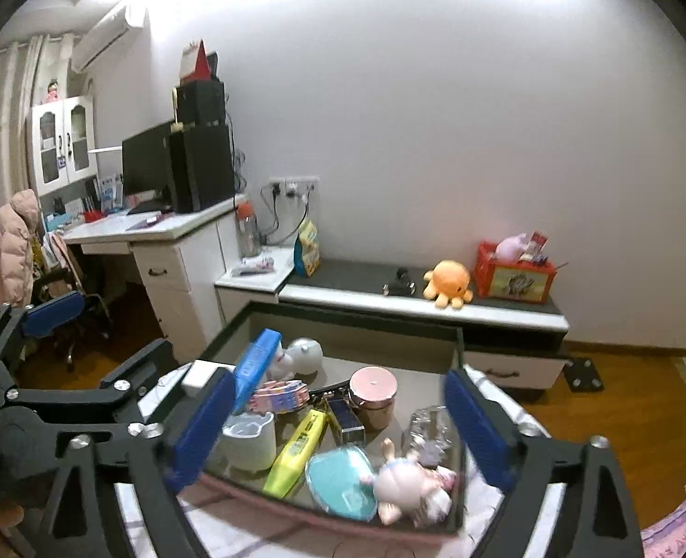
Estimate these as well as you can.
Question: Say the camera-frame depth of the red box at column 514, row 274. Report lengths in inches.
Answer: 38.5 inches

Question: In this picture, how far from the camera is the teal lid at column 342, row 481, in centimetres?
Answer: 17.5 centimetres

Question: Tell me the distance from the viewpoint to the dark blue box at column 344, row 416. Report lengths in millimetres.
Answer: 238 millimetres

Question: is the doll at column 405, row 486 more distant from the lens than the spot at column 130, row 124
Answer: no

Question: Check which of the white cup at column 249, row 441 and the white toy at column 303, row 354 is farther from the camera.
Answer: the white toy

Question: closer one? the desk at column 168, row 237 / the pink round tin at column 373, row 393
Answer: the pink round tin

